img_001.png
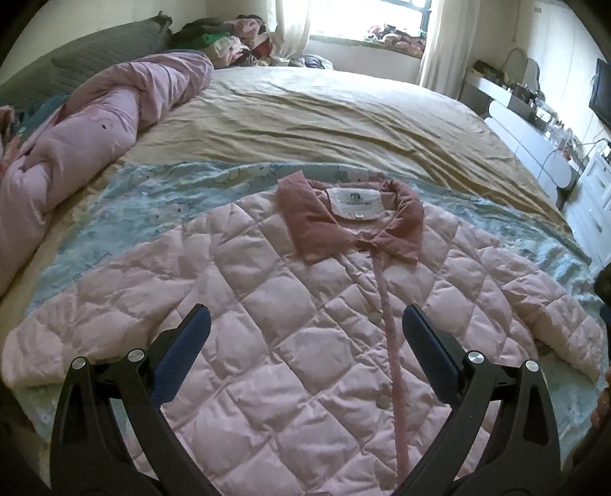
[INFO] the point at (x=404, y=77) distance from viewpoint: 1.927 m.
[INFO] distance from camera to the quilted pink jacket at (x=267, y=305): 0.263 m.
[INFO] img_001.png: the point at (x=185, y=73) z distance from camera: 0.661 m.
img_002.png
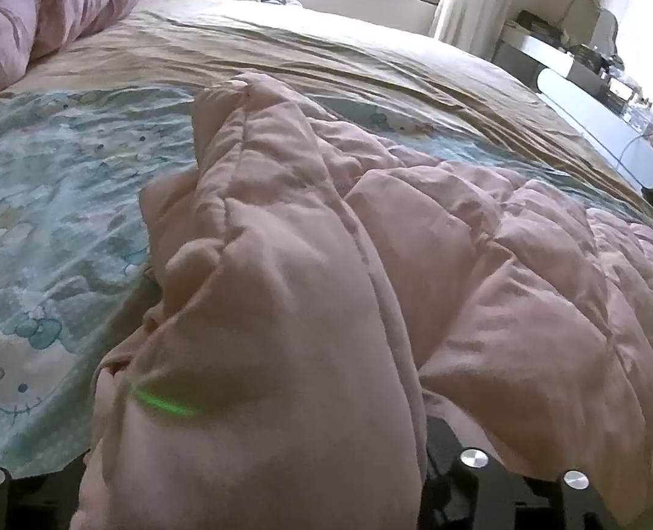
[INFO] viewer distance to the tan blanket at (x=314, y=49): 0.750 m.
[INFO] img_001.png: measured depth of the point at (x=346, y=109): 0.688 m.
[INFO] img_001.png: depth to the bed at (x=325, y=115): 0.654 m.
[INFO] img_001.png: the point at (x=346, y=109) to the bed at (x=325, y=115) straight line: 0.095 m.
